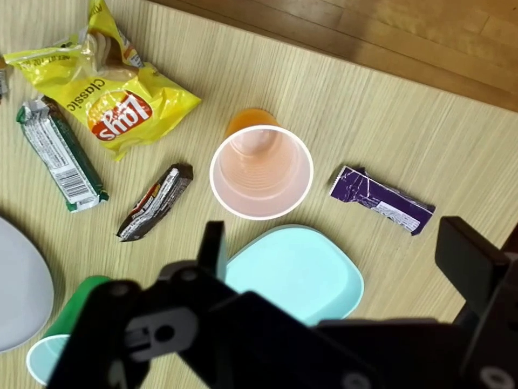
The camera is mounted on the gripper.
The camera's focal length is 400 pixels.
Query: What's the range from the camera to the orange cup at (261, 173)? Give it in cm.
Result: It's 42.6 cm away.
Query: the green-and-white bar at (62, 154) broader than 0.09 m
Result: No
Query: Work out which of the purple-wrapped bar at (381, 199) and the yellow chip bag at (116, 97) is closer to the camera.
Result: The yellow chip bag is the nearer one.
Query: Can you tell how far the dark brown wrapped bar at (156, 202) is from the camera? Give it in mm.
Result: 456 mm, roughly.
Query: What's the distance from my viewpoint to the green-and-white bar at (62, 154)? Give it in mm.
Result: I'd say 422 mm.
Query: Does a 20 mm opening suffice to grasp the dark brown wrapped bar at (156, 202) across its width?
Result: No
